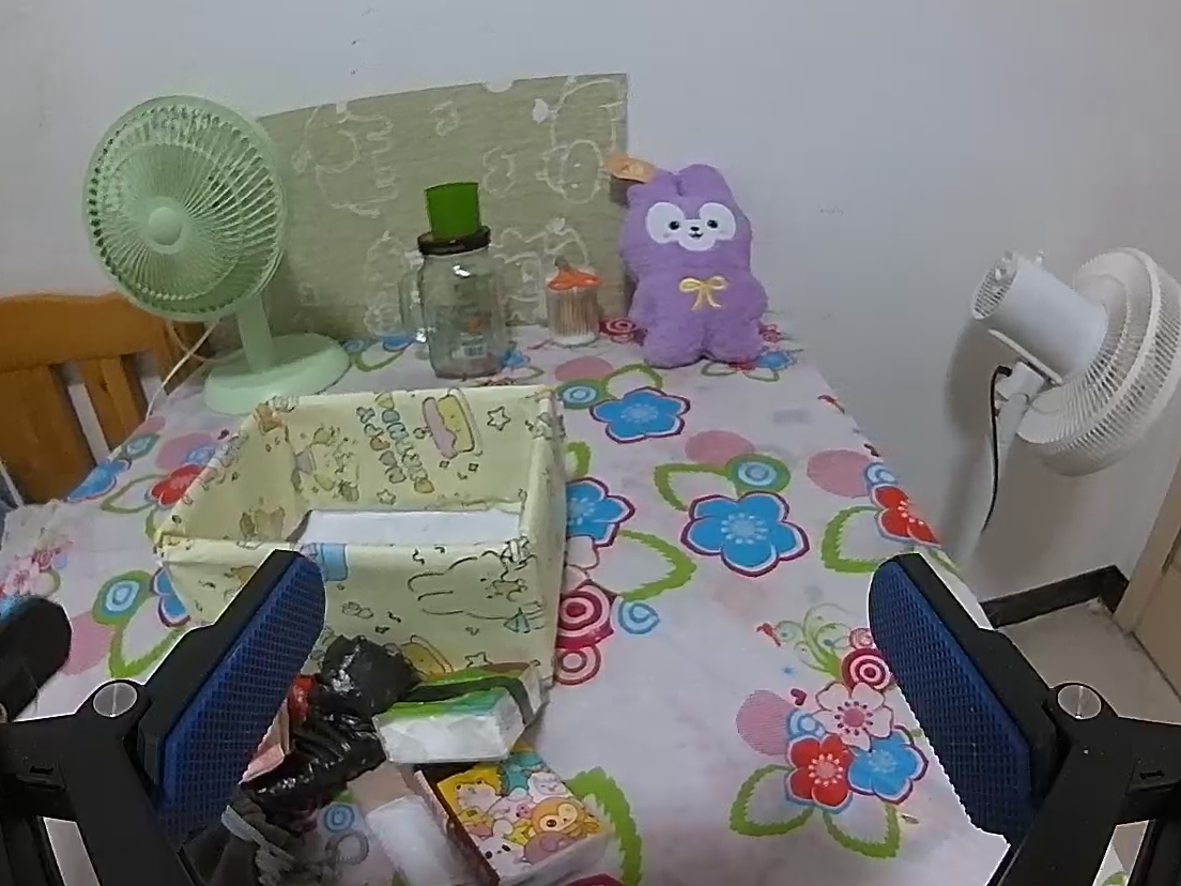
From which side should air be blown at the green desk fan to move it away from the photo's middle, right or left? Answer in JSON. -> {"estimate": "right"}
Suppose the picture is reflected across a vertical line. Would the green desk fan then sit to the left or right of the purple plush bunny? Answer in JSON. -> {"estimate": "right"}
